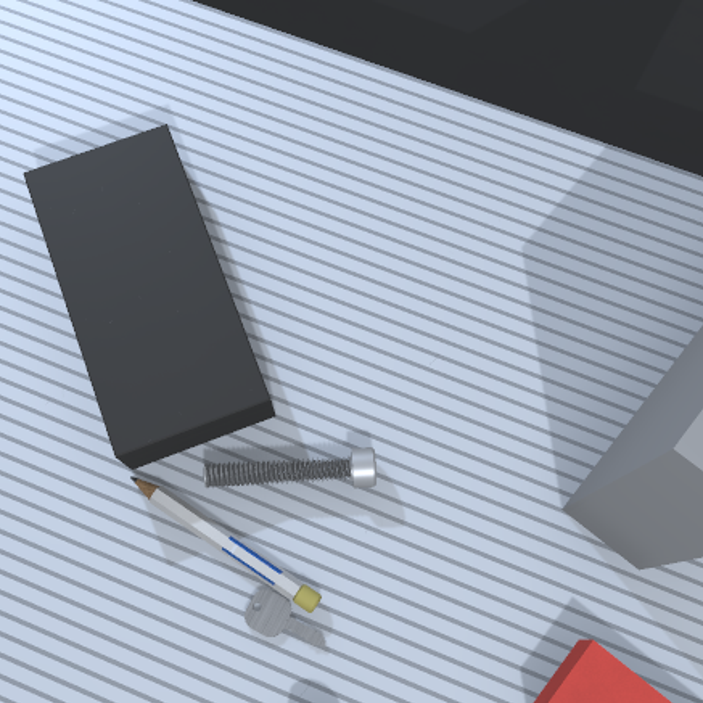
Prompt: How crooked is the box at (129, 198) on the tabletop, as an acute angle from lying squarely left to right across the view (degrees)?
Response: 69 degrees

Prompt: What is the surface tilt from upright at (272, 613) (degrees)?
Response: 90 degrees

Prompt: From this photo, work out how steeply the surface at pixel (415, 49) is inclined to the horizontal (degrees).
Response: 90 degrees

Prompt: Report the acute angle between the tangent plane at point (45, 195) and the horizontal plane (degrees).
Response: 0 degrees

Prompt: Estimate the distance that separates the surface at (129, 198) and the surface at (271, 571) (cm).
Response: 19 centimetres

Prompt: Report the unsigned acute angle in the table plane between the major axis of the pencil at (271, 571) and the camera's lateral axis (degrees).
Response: 33 degrees

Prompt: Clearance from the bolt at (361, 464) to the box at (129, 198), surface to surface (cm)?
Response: 1 centimetre

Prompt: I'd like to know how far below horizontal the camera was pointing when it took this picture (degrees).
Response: 73 degrees

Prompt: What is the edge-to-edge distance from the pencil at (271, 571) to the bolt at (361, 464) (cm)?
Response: 1 centimetre

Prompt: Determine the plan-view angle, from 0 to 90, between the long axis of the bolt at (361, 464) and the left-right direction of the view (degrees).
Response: 3 degrees

